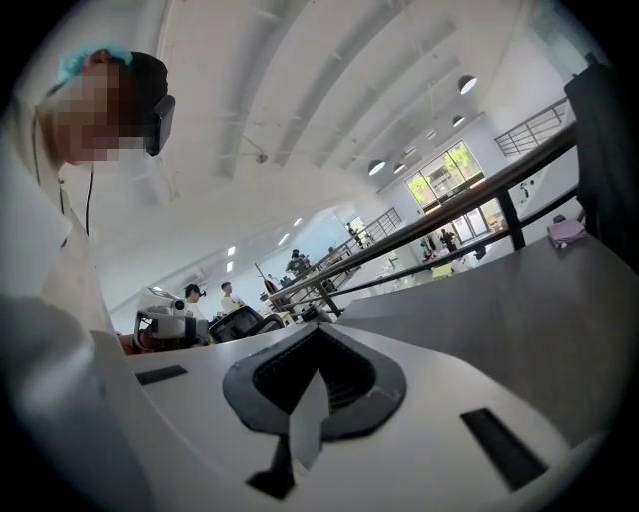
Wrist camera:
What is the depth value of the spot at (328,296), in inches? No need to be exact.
46 inches
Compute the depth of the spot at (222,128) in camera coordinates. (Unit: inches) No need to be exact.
55 inches
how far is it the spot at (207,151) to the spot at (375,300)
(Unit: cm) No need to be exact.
260 centimeters
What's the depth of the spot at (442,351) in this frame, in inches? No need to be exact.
10 inches
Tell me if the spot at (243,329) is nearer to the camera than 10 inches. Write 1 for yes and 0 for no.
0
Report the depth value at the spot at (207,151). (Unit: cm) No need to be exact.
155 centimeters
